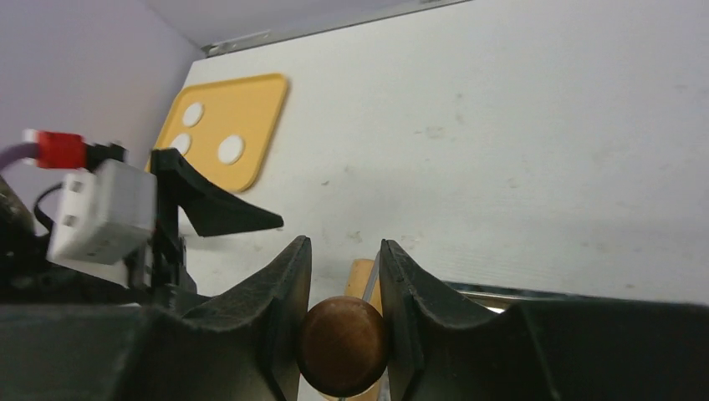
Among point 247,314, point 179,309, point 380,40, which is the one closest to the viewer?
point 247,314

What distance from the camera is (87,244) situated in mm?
180

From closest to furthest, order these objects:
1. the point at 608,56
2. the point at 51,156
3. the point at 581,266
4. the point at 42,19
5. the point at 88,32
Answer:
the point at 51,156, the point at 581,266, the point at 608,56, the point at 42,19, the point at 88,32

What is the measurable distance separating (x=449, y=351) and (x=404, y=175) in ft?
1.309

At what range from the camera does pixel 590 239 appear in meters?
0.328

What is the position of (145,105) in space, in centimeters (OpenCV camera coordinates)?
(-42.9, -19.7, 75.1)

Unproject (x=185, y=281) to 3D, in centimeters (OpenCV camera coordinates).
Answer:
(-12.8, 6.2, 27.7)

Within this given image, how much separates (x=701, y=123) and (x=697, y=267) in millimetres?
133

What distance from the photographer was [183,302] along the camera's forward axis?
0.221 m

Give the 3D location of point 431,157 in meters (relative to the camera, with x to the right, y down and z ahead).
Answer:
(0.096, -0.051, 0.438)

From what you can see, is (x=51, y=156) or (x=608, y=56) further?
(x=608, y=56)

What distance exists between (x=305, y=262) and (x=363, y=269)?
27.4cm

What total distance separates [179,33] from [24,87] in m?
0.324

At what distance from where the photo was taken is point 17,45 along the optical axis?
57.2 cm

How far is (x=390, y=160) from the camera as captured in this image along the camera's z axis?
464 millimetres

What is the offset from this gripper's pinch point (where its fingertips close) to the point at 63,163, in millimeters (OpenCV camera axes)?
(-138, -36, 27)

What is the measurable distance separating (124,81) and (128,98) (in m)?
0.034

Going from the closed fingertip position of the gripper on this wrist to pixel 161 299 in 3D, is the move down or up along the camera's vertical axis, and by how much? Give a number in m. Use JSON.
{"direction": "down", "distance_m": 0.042}

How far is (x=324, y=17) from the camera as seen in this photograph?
0.650 metres

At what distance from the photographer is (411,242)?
0.409 m

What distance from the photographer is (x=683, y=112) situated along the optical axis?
33.0cm

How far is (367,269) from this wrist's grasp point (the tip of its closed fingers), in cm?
26.2

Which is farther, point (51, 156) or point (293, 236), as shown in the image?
point (293, 236)

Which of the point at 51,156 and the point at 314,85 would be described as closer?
the point at 51,156

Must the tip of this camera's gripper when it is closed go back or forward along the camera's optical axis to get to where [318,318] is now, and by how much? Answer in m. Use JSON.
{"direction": "back", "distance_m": 0.048}

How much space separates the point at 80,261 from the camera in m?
0.194

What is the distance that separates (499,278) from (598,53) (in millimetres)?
268
